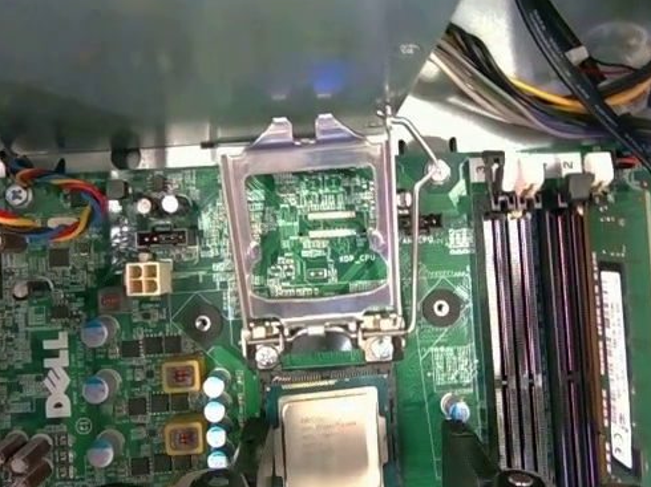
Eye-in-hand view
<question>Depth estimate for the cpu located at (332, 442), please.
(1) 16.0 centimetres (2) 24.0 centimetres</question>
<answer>(1)</answer>
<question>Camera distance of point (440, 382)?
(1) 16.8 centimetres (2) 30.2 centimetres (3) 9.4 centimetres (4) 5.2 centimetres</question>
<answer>(1)</answer>
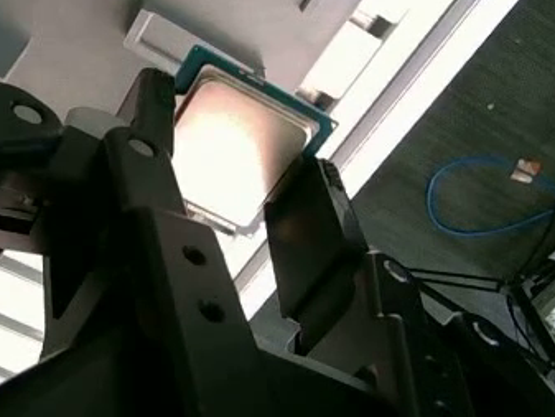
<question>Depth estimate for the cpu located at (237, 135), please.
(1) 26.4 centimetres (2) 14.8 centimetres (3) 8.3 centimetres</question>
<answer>(2)</answer>
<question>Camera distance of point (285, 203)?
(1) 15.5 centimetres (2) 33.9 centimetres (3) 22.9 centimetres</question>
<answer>(1)</answer>
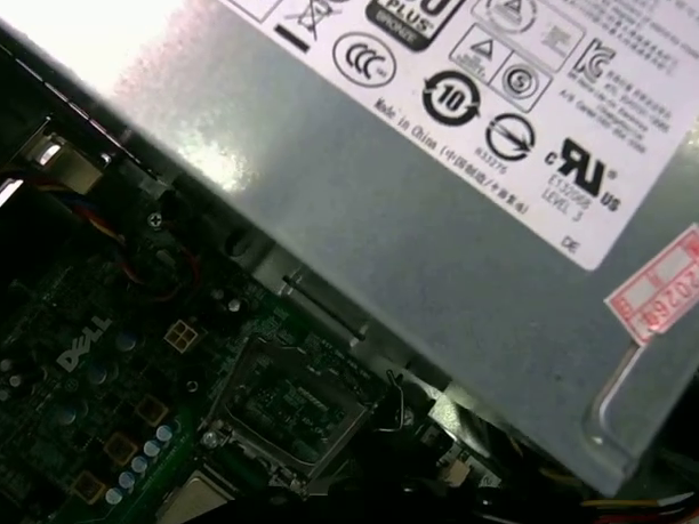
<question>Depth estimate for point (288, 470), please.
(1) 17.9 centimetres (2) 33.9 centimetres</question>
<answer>(1)</answer>
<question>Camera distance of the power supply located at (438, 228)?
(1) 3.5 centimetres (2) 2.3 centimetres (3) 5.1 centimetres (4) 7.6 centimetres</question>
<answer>(3)</answer>
